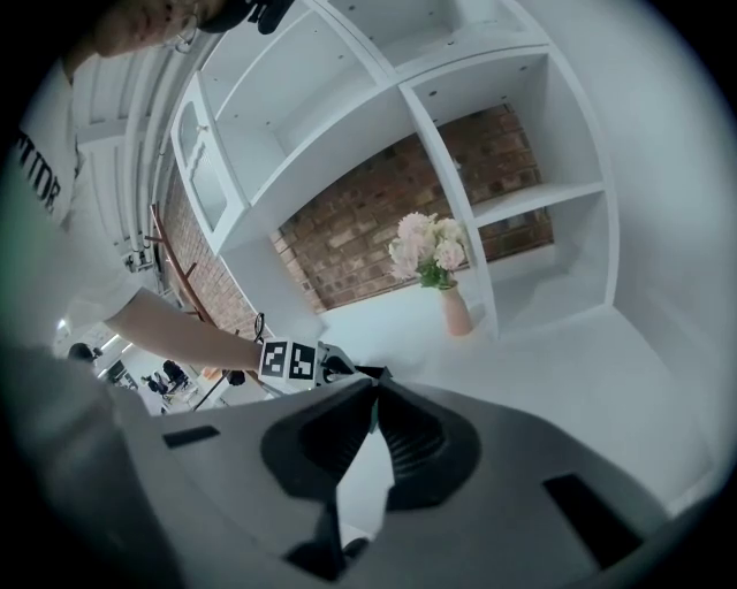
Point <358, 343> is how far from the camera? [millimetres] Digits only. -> 578
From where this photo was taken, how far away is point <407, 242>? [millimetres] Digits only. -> 273
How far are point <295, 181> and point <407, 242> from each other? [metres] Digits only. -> 0.324
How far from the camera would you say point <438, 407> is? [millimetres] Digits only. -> 61
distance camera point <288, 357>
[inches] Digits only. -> 8.9
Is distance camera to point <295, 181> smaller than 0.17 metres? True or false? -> False.
